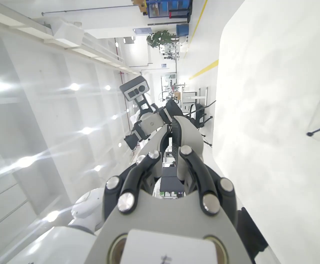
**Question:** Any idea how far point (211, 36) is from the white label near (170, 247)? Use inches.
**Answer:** 122.3

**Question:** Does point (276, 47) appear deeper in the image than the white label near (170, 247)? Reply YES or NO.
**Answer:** YES.

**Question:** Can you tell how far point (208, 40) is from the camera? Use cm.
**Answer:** 254.4

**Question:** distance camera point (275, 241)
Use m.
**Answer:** 0.229

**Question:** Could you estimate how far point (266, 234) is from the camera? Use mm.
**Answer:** 254

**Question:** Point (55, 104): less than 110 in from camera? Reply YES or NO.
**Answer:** NO.

